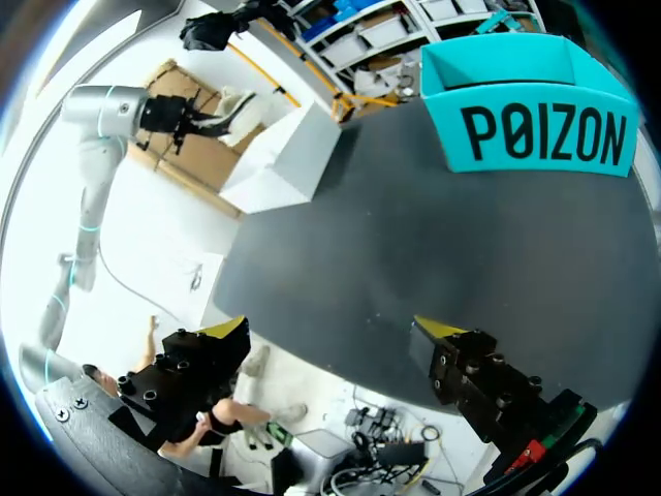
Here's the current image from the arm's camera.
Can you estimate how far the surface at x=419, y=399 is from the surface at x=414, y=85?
I get 1.8 m.
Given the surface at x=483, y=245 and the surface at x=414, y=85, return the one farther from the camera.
The more distant is the surface at x=414, y=85.
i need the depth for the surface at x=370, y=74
I'd say 1.9 m.
